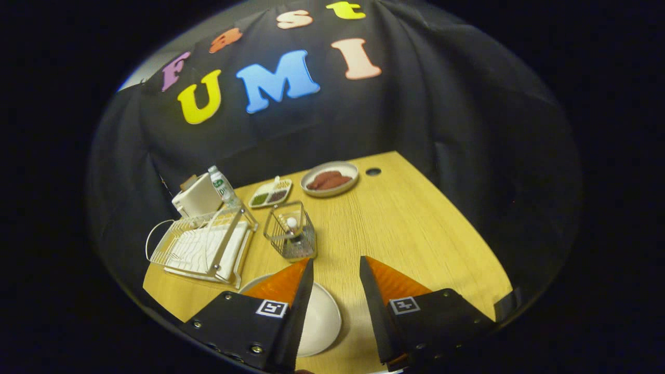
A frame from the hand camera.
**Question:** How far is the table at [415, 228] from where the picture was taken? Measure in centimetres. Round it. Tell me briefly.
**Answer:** The table at [415, 228] has a depth from the camera of 30 centimetres.

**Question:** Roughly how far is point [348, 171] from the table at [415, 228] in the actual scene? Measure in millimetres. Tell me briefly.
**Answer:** Measured point to point, point [348, 171] and the table at [415, 228] are 334 millimetres apart.

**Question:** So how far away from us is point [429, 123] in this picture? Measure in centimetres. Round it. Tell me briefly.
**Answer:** Point [429, 123] lies at roughly 61 centimetres from the camera.

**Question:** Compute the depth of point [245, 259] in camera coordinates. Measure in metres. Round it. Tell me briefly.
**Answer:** The estimated depth of point [245, 259] from the camera is 0.32 metres.

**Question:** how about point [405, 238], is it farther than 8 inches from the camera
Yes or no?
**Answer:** yes

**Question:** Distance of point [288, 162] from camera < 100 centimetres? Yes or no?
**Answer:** yes

